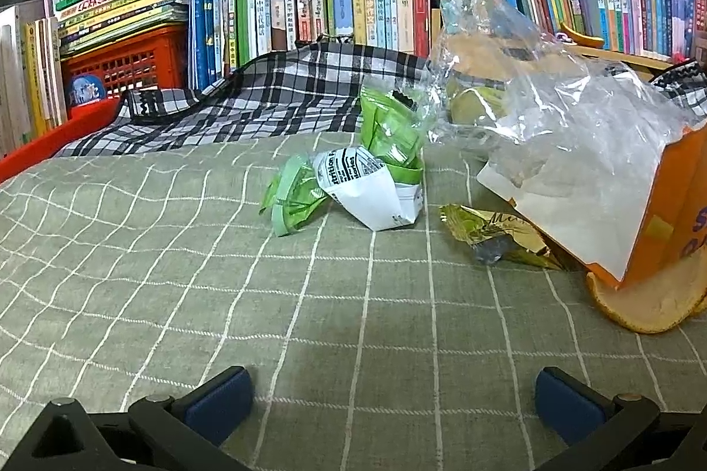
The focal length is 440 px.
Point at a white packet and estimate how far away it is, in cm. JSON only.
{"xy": [355, 178], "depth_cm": 22.6}
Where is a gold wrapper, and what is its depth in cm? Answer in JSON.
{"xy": [498, 236], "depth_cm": 20.6}
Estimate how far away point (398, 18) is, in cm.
55.7
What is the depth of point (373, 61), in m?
0.55
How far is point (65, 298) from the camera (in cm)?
19.5
